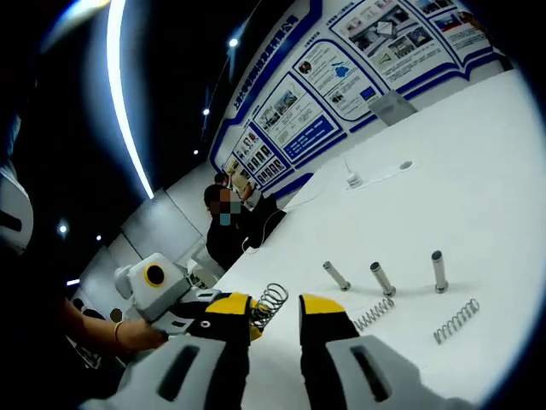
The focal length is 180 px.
How much distance separates the camera from the spot at pixel (135,128), in m?
2.1

How much distance separates the camera from the spot at pixel (230,106), in m?
2.9

How much distance separates the camera from the spot at pixel (297,349), in m?
0.2

